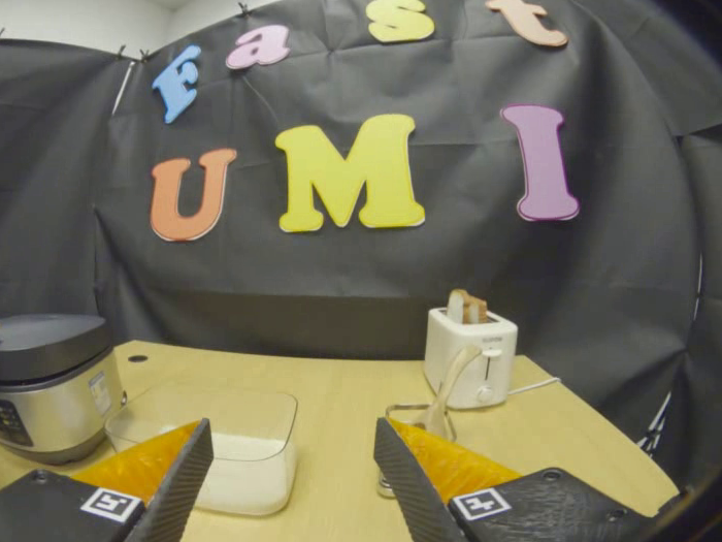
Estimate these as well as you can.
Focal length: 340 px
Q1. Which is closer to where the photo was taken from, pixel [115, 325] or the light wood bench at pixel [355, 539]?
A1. light wood bench at pixel [355, 539]

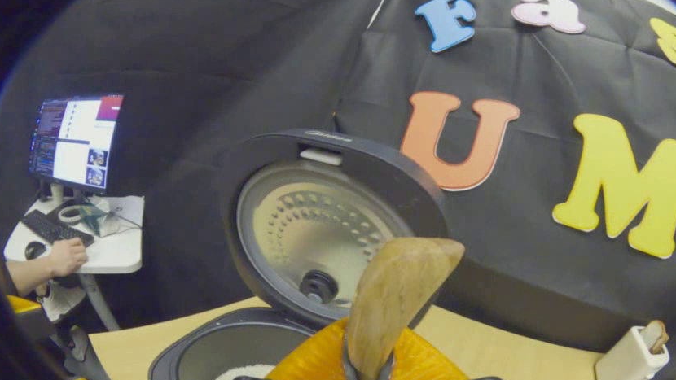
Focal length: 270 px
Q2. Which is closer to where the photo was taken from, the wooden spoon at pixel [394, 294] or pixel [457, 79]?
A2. wooden spoon at pixel [394, 294]

